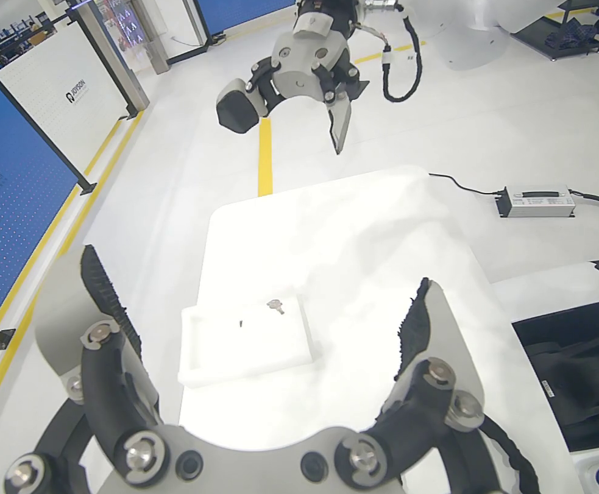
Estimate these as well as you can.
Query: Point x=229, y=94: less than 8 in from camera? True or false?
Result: False
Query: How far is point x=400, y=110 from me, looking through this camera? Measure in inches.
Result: 86.2 in or so.
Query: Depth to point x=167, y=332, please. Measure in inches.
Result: It's about 53.8 in away.
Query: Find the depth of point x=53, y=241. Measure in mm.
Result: 2094 mm from the camera.
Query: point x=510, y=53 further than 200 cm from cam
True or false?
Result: True
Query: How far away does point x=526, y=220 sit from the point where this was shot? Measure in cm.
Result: Depth: 140.1 cm.
